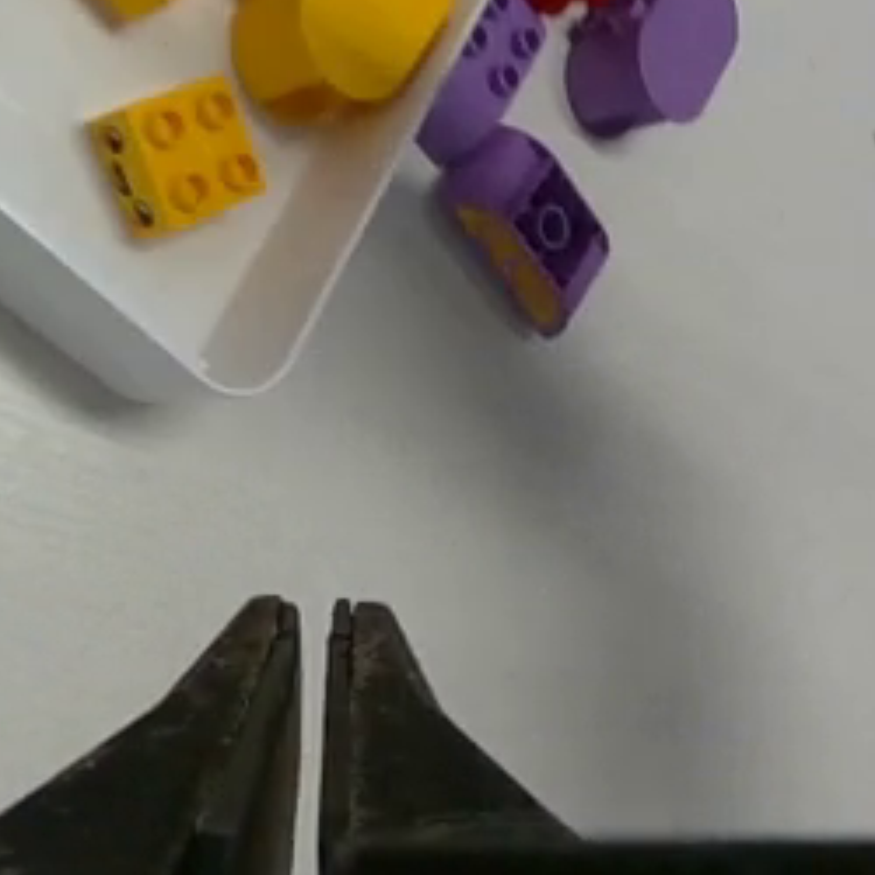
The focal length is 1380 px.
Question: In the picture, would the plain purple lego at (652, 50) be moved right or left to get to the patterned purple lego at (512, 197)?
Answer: left

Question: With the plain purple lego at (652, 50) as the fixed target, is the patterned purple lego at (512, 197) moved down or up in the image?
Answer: up

